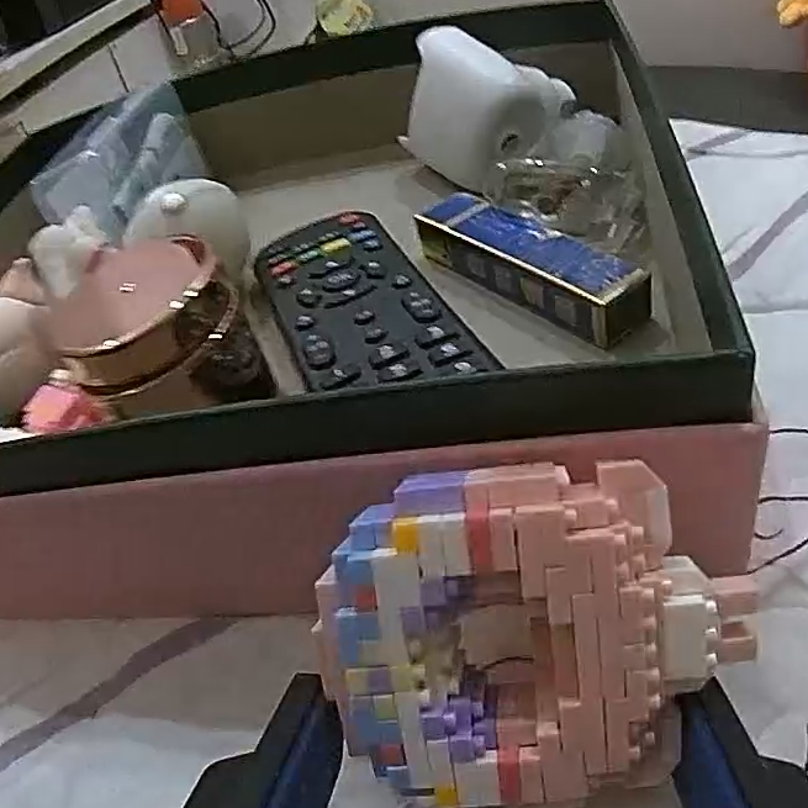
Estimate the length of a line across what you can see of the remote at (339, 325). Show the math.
Physical span ≈ 4.2 cm
Edges: (288, 349), (430, 285)
Span in pixels = √((430 − 288)² + (349 − 285)²) = 156 px
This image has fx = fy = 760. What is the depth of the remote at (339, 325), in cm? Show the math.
Depth = focal length × physical span ÷ span in pixels = 760 × 4.2 ÷ 156 = 20.5 cm
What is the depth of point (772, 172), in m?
0.246
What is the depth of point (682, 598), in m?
0.100
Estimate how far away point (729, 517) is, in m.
0.132
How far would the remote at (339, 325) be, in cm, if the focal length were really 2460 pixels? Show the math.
Depth = focal length × physical span ÷ span in pixels = 2460 × 4.2 ÷ 156 = 66.2 cm
